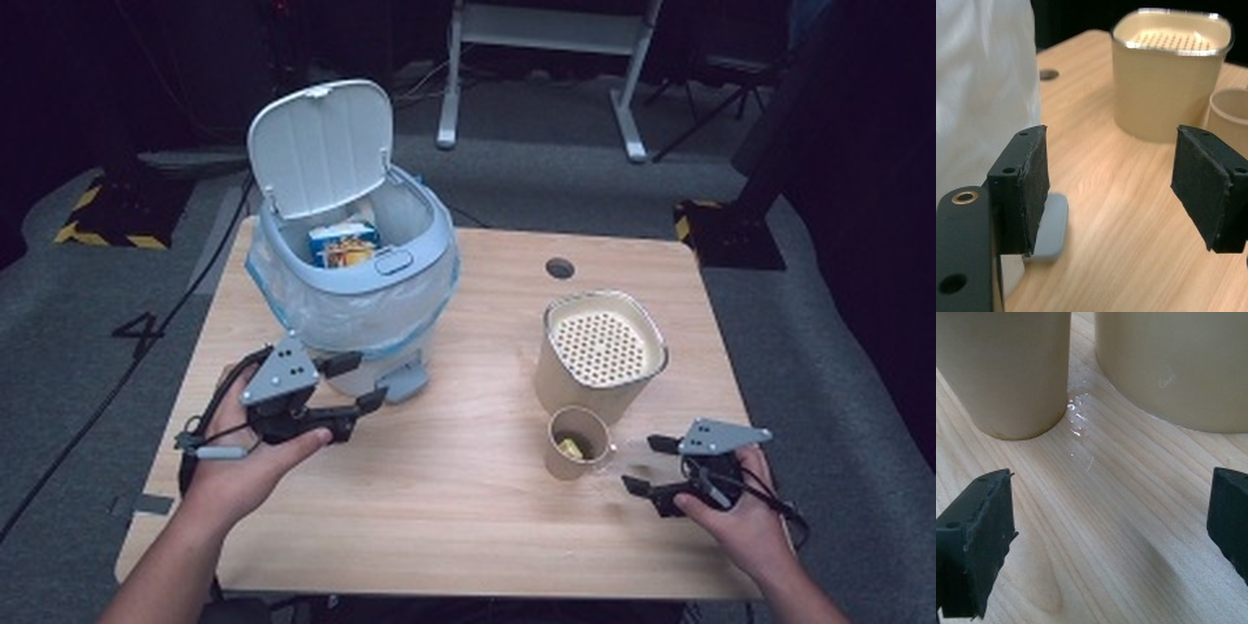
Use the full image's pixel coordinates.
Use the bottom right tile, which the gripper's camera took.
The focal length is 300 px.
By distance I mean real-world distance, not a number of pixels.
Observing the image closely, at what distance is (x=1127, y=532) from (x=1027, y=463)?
0.187 feet

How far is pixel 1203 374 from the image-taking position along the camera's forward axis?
129mm

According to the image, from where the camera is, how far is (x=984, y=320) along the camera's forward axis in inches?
3.43

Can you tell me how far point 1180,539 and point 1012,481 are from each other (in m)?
0.080

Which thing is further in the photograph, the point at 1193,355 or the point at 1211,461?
the point at 1211,461

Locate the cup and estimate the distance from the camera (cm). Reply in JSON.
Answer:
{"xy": [993, 362], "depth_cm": 10.3}

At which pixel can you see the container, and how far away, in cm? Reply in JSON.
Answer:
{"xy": [1234, 355], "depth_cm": 11.8}

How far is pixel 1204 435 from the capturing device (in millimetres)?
156

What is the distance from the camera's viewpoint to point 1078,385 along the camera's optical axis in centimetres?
17.1

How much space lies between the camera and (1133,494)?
0.454ft

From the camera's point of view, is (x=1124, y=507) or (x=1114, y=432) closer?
(x=1124, y=507)

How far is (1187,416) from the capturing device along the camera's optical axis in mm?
151

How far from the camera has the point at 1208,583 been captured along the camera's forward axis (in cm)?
12.0

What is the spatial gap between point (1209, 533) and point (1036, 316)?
8.7 cm

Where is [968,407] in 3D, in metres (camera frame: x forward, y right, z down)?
(0.135, -0.056, -0.027)

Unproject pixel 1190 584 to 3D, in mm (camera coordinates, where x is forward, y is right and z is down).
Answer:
(120, 39, 46)

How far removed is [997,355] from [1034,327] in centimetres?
1.6

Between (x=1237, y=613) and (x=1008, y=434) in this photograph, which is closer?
(x=1237, y=613)

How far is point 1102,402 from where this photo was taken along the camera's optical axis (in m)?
0.166
